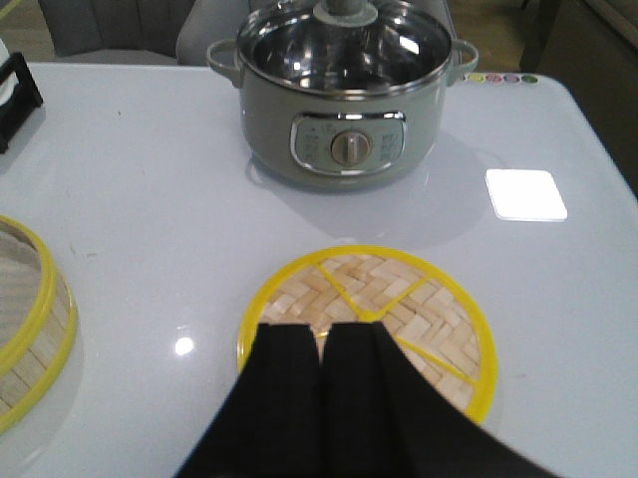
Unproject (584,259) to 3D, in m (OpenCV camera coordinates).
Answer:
(0.281, 0.034, 0.519)

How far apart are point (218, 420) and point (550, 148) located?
2.184 feet

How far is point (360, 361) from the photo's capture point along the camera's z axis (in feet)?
0.33

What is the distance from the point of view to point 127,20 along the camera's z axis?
1.35 meters

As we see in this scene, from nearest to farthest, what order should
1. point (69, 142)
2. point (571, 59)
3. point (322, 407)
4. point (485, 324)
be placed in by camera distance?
1. point (322, 407)
2. point (485, 324)
3. point (69, 142)
4. point (571, 59)

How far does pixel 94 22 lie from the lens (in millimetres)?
1365

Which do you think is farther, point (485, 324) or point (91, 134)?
point (91, 134)

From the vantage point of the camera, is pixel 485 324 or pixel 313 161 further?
pixel 313 161

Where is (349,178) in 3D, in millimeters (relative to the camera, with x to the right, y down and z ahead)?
(37, -54, 540)

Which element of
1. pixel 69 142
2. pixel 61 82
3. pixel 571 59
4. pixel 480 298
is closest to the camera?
pixel 480 298

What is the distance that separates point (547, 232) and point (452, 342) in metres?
0.21

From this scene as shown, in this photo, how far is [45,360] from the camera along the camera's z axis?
15.64 inches

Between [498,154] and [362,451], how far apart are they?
619mm

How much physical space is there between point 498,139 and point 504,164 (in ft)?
0.17

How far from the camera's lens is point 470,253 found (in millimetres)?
522

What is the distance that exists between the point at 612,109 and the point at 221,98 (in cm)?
100.9

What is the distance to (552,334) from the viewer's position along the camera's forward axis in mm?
457

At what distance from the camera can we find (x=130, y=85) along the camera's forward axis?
0.73m

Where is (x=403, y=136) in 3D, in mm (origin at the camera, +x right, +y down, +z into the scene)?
(91, -95, 514)

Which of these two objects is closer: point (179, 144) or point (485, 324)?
point (485, 324)

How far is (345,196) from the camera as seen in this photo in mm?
579

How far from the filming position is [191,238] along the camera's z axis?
1.730 feet

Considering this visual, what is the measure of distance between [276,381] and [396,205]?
1.620ft
